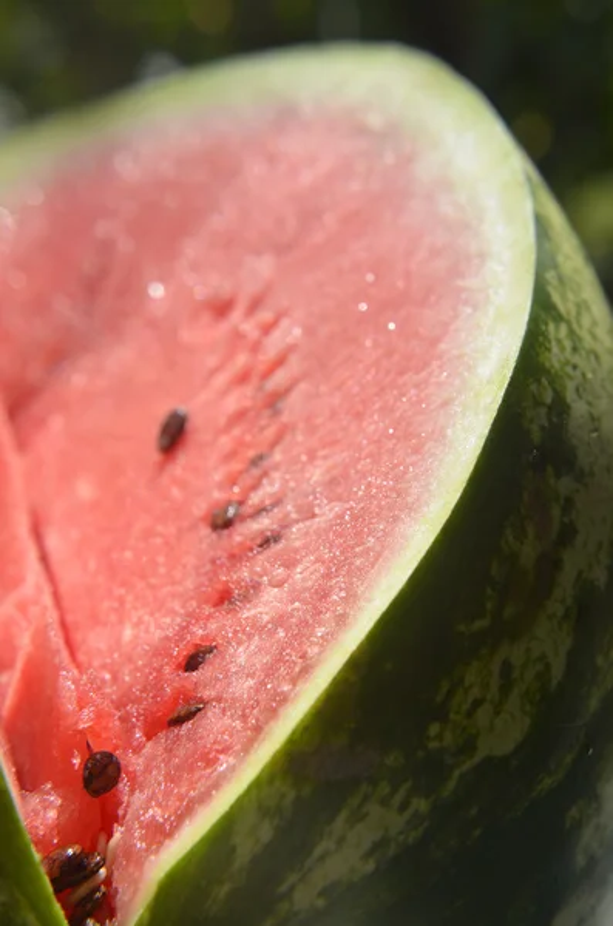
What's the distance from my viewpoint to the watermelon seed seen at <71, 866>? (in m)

Somewhere near 0.296 metres.

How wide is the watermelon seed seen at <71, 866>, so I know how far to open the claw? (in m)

Somewhere near 0.008 metres.

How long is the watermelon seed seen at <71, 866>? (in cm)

I'd put the watermelon seed seen at <71, 866> at 1.1 centimetres.

